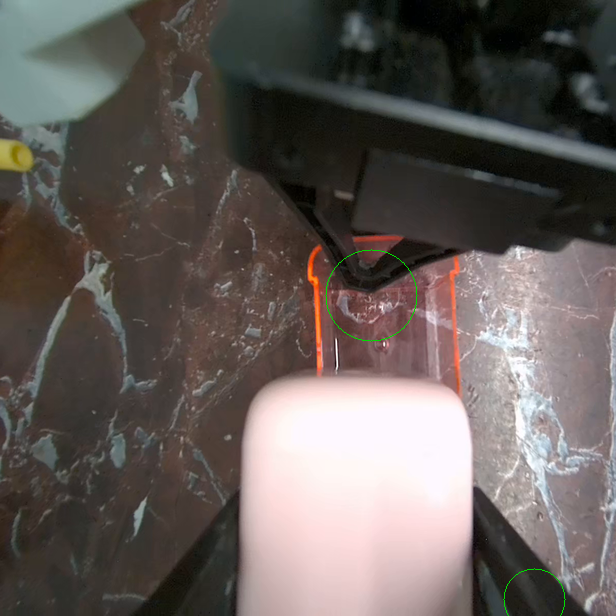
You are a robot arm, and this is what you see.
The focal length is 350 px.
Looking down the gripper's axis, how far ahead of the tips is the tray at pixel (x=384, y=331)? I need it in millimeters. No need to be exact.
73 millimetres
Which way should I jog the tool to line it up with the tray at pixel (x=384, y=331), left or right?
Right
